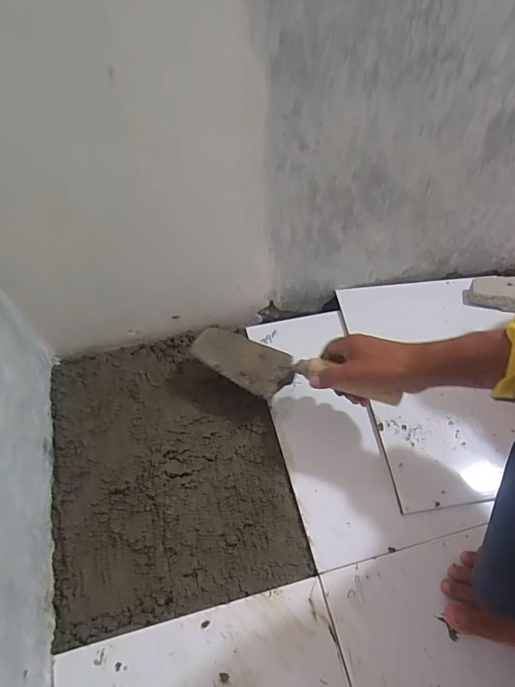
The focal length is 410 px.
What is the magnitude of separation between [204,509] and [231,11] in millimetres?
499

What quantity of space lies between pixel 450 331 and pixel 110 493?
0.590 metres

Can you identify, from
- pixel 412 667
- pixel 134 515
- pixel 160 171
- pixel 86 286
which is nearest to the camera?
pixel 412 667

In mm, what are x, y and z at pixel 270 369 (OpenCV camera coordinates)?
(23, 47, 590)

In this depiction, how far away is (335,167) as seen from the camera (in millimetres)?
584

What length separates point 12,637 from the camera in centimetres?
37.0

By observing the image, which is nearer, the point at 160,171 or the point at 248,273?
the point at 160,171

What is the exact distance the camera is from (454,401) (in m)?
0.576

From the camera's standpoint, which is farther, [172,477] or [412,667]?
[172,477]

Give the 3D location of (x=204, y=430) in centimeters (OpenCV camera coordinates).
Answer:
(-7.1, 13.3, 58.3)

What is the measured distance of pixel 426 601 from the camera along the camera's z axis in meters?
0.407

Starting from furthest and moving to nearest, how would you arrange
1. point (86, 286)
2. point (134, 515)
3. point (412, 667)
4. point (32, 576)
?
point (86, 286) → point (134, 515) → point (32, 576) → point (412, 667)

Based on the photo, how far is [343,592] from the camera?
0.422 meters

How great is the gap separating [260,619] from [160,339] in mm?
465

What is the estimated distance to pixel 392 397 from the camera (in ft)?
1.593

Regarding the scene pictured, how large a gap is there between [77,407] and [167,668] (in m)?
0.369

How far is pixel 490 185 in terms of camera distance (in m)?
0.647

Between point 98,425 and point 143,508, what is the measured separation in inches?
5.69

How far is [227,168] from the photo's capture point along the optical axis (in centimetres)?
56.2

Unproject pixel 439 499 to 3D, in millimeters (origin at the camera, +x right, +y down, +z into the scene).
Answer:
(238, 207, 481)

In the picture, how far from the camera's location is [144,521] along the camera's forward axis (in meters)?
0.503

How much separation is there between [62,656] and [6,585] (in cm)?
10.5

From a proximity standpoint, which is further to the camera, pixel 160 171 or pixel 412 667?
pixel 160 171
